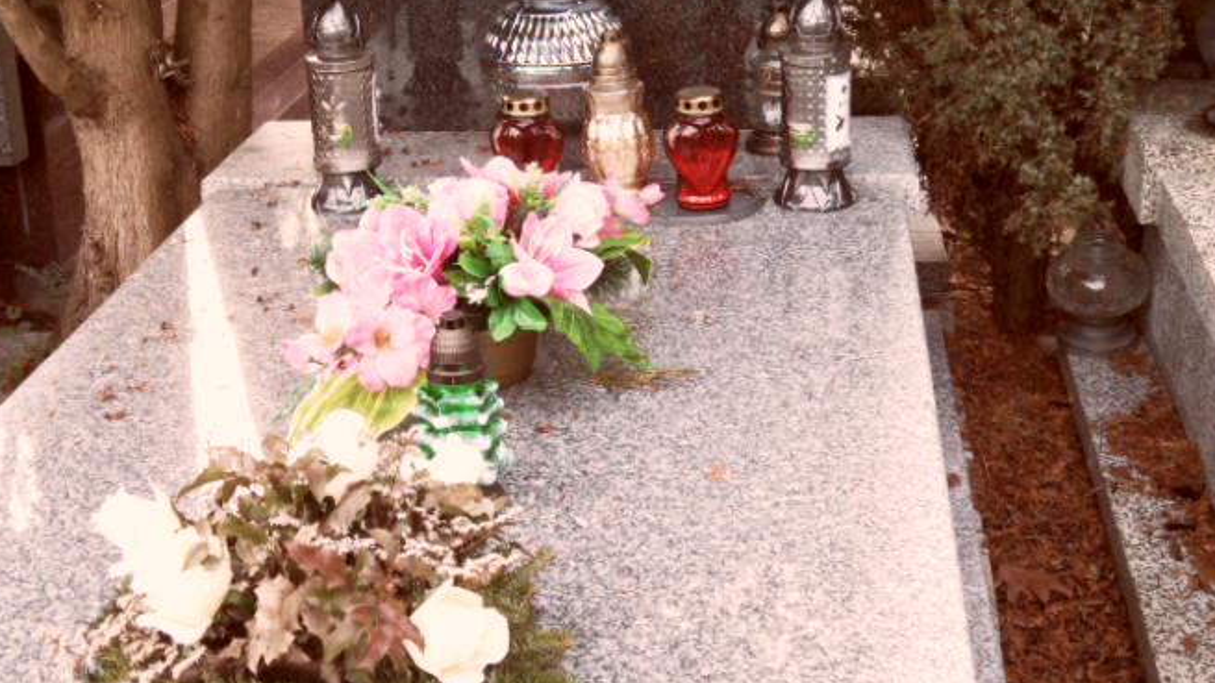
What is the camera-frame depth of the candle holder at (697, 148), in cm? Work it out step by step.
Edge pixels: (701, 86), (701, 212)
True size across the view ~ 16.4 cm
Size in the image = 212 - 86 = 126 px
Focal length ~ 1750 px
Distance = focal length * true size / size in the image = 1750 * 16.4 / 126 = 227.8 cm
